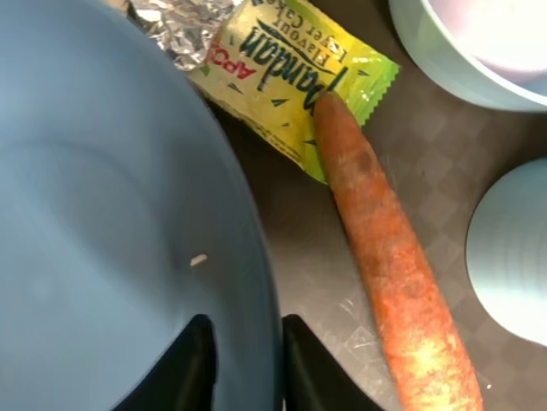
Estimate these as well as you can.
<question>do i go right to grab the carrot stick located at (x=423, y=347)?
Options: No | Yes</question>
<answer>Yes</answer>
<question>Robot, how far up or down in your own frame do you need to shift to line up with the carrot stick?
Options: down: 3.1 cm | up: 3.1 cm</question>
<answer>down: 3.1 cm</answer>
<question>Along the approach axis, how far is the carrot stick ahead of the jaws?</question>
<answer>2.4 cm</answer>
